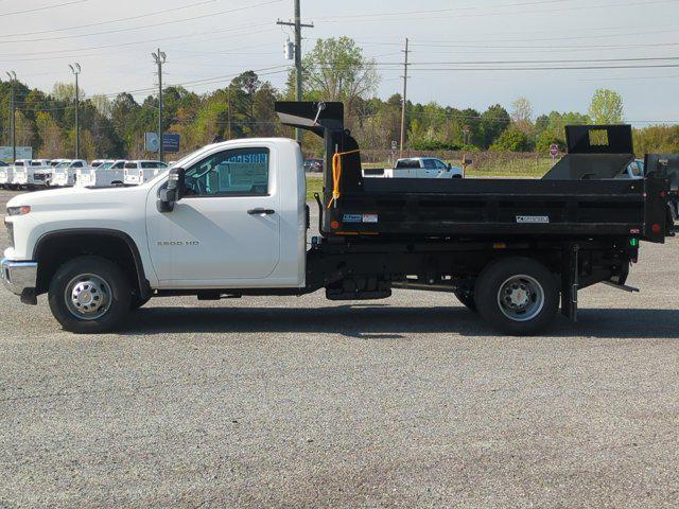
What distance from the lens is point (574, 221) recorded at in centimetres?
942

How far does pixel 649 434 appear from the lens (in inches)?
238

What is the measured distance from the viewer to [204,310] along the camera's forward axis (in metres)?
11.3

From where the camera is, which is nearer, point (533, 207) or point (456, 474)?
point (456, 474)

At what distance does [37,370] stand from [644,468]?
5205 mm

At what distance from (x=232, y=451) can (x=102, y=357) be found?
122 inches

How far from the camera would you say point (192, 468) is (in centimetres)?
532

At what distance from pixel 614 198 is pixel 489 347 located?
2191 millimetres

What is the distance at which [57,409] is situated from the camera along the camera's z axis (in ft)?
21.5

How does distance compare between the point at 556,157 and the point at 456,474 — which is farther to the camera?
the point at 556,157

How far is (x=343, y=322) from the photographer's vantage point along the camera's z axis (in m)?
10.3

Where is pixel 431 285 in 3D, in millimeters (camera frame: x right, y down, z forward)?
(1044, 356, 9805)

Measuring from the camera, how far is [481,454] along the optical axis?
561 centimetres

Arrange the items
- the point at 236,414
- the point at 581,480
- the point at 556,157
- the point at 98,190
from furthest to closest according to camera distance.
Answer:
the point at 556,157 → the point at 98,190 → the point at 236,414 → the point at 581,480

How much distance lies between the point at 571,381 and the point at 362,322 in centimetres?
331

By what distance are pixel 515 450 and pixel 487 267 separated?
4.20 metres

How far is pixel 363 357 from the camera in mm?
8375

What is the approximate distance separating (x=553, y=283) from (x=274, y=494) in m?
5.44

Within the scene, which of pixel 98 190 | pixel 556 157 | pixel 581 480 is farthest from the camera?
pixel 556 157

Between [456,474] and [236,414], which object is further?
[236,414]

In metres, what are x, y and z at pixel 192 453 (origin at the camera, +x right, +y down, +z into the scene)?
(-0.95, 1.29, 5.60)

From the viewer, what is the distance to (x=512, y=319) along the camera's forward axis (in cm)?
950

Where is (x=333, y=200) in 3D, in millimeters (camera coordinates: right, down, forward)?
(-63, -576, 9258)
